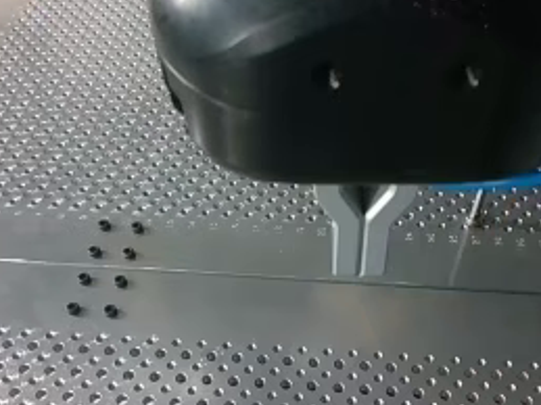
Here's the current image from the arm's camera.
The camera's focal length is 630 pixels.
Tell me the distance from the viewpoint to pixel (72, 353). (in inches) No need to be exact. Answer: Roughly 20 inches.
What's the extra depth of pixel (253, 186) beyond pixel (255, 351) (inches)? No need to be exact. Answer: About 5 inches.
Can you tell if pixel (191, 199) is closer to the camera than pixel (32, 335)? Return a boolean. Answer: False
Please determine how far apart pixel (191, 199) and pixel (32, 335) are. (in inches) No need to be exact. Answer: I get 7 inches.
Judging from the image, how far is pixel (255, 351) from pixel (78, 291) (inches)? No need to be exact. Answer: I'd say 6 inches.
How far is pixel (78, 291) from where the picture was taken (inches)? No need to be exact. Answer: About 21 inches.
